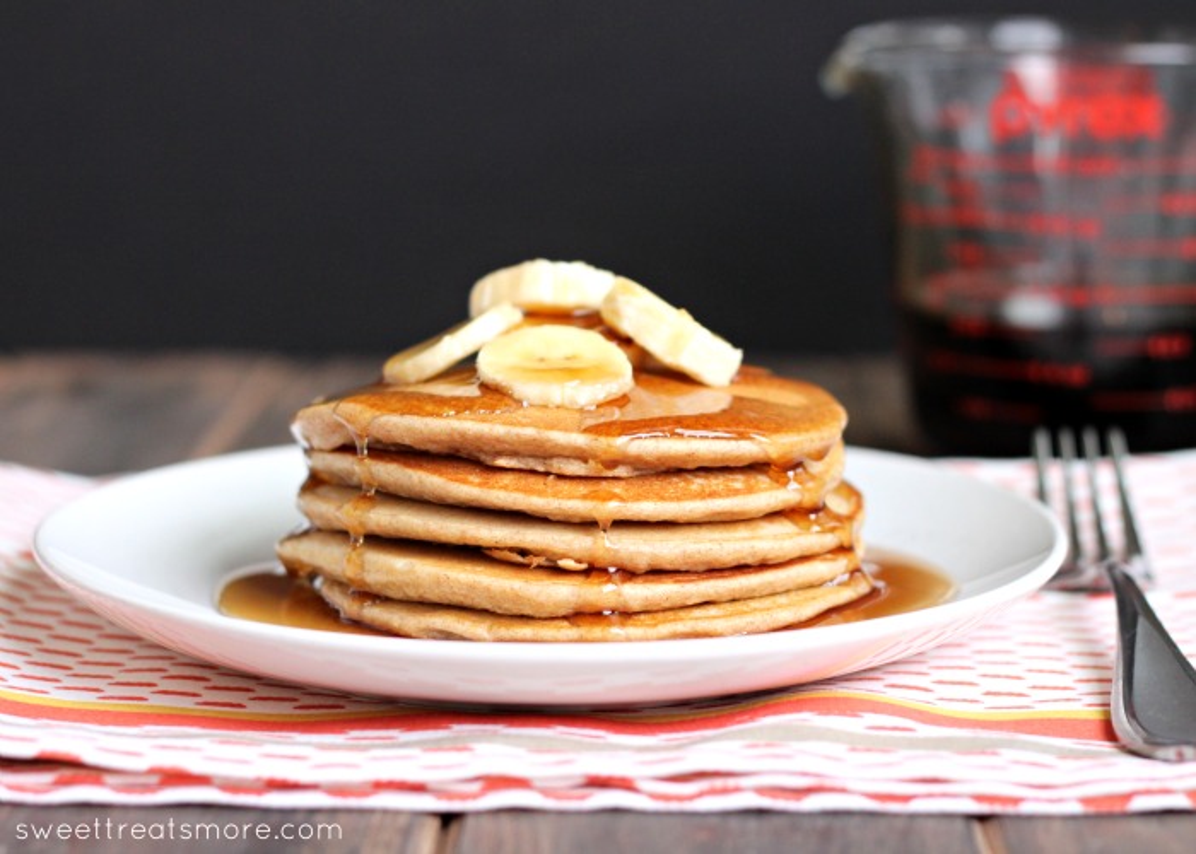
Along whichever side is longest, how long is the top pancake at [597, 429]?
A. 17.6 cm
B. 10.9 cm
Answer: B. 10.9 cm
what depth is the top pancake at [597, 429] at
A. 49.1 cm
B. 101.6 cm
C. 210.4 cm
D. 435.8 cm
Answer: A. 49.1 cm
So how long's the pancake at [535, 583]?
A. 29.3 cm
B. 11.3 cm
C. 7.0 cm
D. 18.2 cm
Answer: B. 11.3 cm
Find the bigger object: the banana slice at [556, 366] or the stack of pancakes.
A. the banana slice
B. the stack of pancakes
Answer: B. the stack of pancakes
